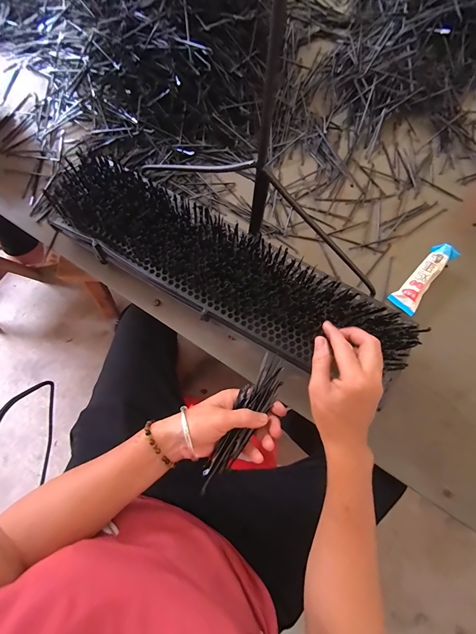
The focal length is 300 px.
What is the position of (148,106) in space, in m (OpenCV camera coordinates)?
(-0.170, -0.403, 0.566)

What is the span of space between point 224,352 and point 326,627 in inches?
13.98

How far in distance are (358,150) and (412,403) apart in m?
0.494

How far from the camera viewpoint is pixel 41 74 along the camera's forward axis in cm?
64.2

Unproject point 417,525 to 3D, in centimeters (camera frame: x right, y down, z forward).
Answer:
(56.6, 65.6, 93.1)

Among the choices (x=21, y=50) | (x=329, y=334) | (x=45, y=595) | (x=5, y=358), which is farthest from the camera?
(x=5, y=358)

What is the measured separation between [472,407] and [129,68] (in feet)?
2.789

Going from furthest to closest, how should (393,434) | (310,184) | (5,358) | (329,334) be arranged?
(5,358) → (310,184) → (393,434) → (329,334)

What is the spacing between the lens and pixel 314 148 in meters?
0.593

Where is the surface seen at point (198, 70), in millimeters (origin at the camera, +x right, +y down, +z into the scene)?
(-72, -452, 542)

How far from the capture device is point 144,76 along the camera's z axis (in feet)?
1.840

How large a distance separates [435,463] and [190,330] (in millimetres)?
458

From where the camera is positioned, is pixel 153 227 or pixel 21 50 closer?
pixel 153 227

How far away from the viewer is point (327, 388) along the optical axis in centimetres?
32.3

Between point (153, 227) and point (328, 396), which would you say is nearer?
point (328, 396)

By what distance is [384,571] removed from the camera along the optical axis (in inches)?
36.10

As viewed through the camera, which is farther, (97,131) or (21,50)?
(21,50)

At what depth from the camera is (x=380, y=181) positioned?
582mm

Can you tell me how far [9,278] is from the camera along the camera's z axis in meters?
1.104

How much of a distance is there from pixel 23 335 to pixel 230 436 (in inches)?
42.28

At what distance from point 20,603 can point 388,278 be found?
618 mm

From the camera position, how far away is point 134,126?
22.64 inches

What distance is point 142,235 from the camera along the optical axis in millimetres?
428
